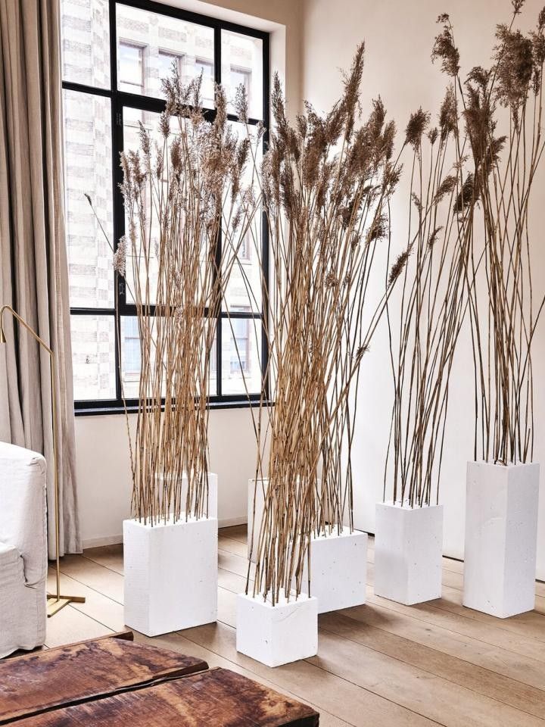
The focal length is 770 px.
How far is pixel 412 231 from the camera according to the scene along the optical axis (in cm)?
375

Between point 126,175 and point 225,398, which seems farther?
point 225,398

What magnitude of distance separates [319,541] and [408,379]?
127 cm

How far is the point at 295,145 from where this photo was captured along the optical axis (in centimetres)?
224

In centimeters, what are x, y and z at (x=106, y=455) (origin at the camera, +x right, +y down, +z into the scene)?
(-83, 46, 382)

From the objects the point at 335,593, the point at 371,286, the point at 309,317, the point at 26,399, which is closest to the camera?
the point at 309,317

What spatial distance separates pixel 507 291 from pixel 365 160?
1401 mm

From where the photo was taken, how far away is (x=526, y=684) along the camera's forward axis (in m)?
2.25

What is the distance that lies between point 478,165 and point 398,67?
3.87 feet

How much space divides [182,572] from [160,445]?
0.44 m

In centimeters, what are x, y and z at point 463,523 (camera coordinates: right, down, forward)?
(89, 74, 356)

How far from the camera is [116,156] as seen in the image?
12.9 ft

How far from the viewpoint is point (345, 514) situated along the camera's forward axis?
383 cm

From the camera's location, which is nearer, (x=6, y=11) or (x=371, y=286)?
(x=6, y=11)

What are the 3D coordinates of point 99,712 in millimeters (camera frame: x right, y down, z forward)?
(-220, 444, 976)

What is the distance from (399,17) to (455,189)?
113 cm

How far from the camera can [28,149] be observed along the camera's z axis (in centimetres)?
345

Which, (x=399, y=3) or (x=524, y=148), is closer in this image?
(x=524, y=148)

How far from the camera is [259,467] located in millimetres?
2424

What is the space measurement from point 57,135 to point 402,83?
1703 mm

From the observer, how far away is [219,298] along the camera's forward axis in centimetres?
271

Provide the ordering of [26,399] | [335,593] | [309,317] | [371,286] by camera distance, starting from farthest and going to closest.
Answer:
[371,286]
[26,399]
[335,593]
[309,317]

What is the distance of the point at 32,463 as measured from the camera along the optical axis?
249 cm
